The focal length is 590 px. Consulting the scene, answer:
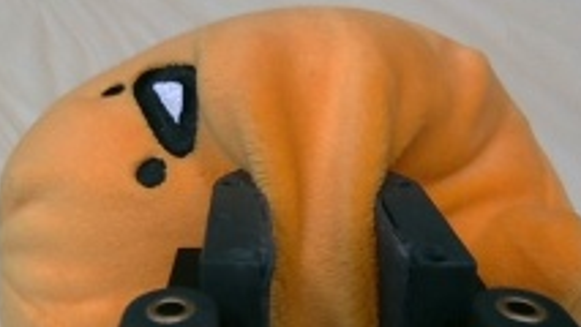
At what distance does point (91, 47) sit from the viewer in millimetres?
277

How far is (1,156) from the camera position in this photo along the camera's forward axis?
0.239 meters

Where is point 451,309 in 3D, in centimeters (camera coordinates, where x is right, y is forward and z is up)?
(2.0, 7.5, -1.8)

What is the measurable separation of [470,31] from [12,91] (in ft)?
0.694

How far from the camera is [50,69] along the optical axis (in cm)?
26.8

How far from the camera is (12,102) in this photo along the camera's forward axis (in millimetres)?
257

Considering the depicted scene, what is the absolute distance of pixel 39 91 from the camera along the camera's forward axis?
0.261 metres

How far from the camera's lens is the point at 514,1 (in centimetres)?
29.2

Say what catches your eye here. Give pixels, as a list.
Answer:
- orange plush toy (325, 205)

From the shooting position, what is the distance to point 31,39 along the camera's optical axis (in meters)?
0.281

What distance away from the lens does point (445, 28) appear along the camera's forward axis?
0.923 feet

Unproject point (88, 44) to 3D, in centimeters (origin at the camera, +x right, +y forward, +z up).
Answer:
(-9.6, 27.8, 5.6)
